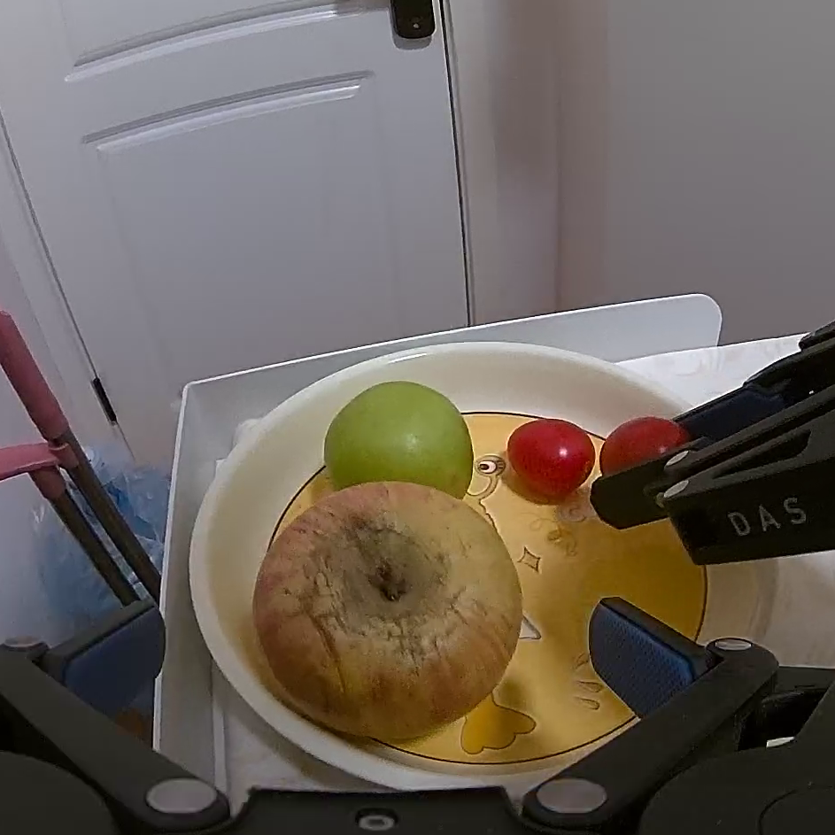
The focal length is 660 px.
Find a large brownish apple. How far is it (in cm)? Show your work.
Location: (388, 603)
Opposite edges: (268, 662), (509, 555)
Apparent size = √((509 - 268)² + (662 - 555)²) = 264 px
Real size ≈ 6.8 cm
Distance from the camera = focal length × real size / apparent size = 660 × 6.8 / 264 = 17.0 cm
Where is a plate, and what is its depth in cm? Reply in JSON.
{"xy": [551, 711], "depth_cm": 19.0}
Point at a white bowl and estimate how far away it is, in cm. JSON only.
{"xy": [482, 375], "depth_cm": 29.4}
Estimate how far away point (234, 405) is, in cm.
29.5
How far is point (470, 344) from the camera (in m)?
0.29
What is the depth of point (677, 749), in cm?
6.7
